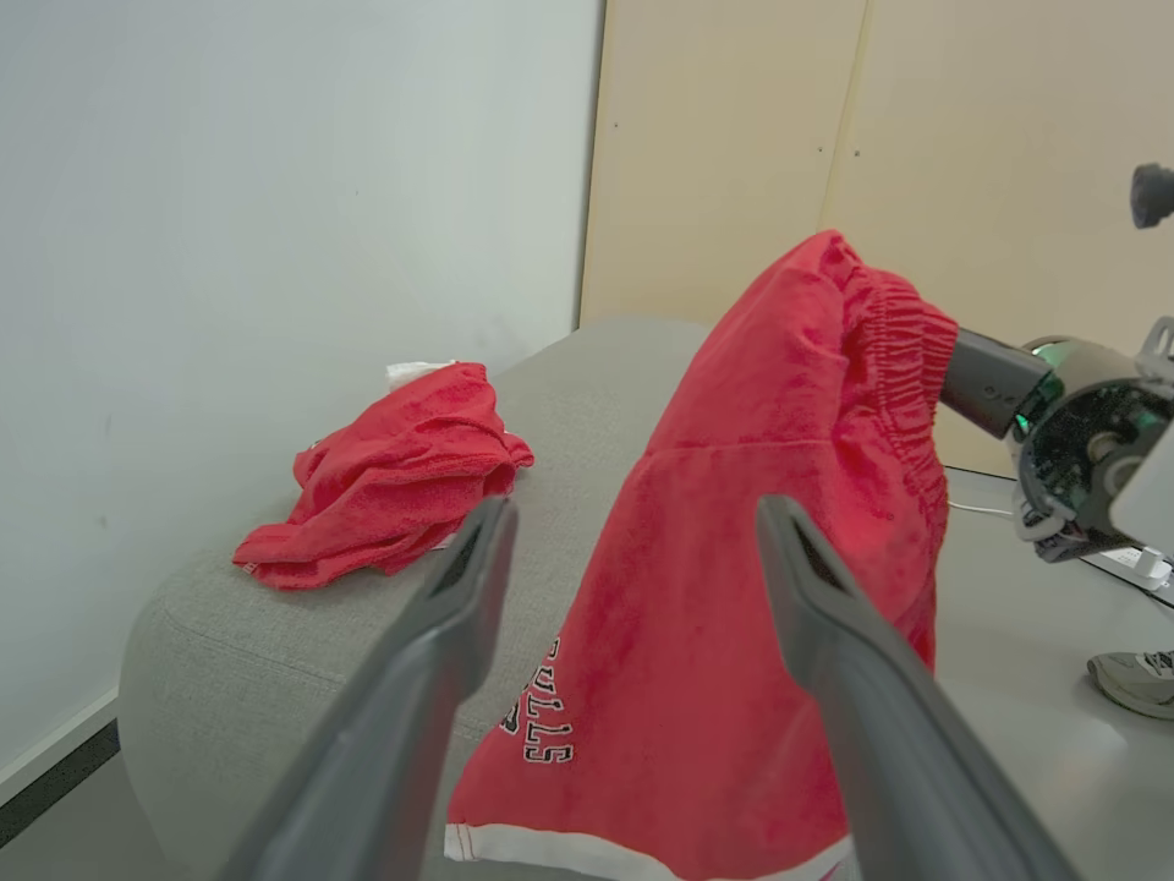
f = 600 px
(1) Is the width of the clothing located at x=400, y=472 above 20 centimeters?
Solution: nope
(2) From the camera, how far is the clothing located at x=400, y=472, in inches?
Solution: It's about 14.4 inches away.
